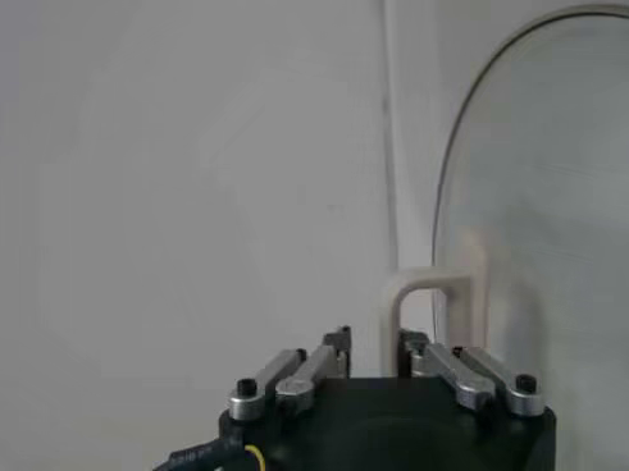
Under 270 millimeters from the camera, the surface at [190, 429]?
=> no
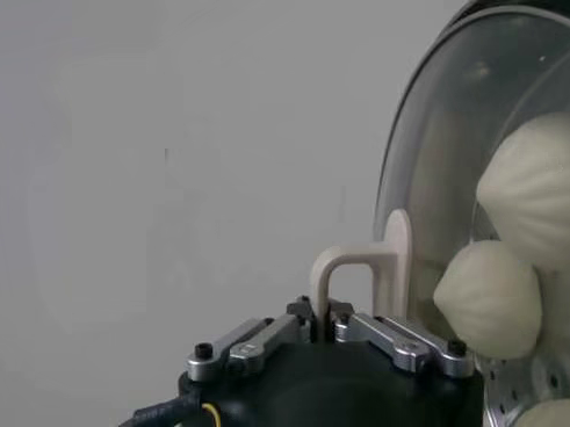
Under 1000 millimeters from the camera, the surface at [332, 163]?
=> yes
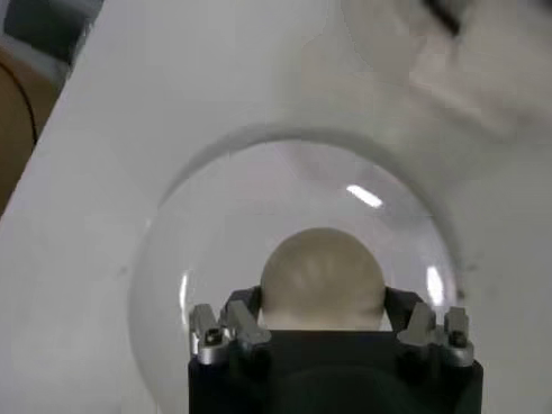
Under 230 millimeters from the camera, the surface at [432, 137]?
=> no
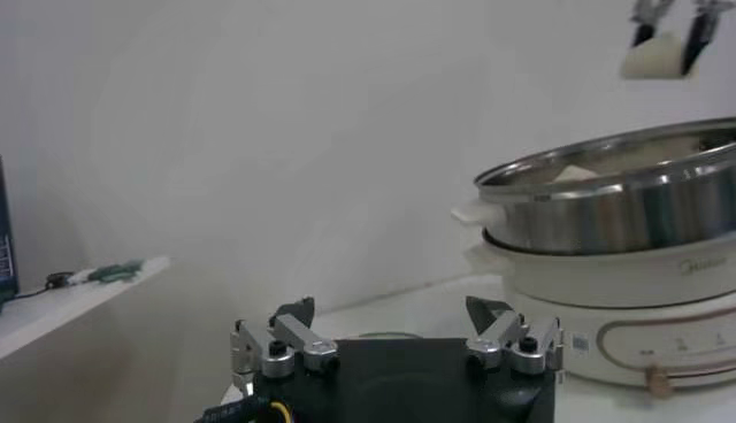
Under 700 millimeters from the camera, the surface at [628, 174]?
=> yes
